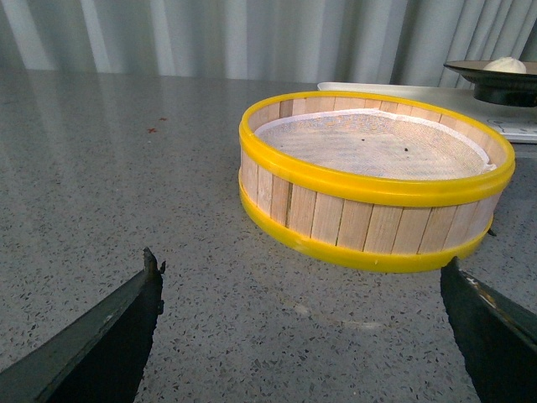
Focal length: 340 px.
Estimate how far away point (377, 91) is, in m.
0.654
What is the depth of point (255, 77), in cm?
73.4
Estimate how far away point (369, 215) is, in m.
0.200
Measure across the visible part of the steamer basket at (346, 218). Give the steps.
Real size: about 18.0 cm
Opposite edges: (241, 164), (498, 199)
Apparent size = sqrt((498 - 241)^2 + (199 - 164)^2) = 259 px
